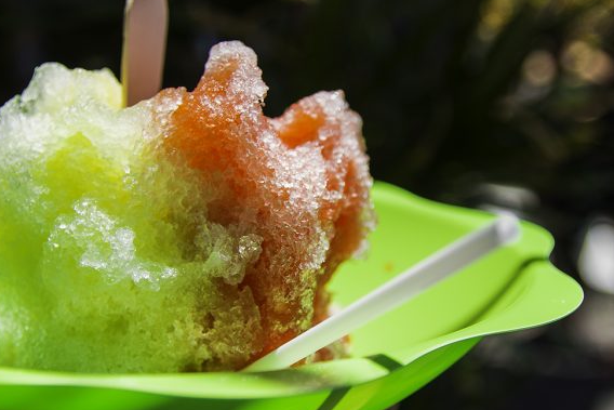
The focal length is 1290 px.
Distance (the white plastic spoon located at (392,292), the shaved ice mound located at (163,221)) - 2 inches
viewer distance to the white plastic spoon located at (392,292) - 10 inches
pixel (225,98) distance from pixel (202,228) - 1 inch
distance camera to the shaved ice mound located at (163,221) - 10 inches
the wooden popsicle stick located at (144,40) depth estimate - 10 inches
depth of pixel (212,127) - 10 inches
distance from camera to pixel (202,228) - 10 inches
pixel (133,153) to the wooden popsicle stick located at (144,40) straight line - 1 inch
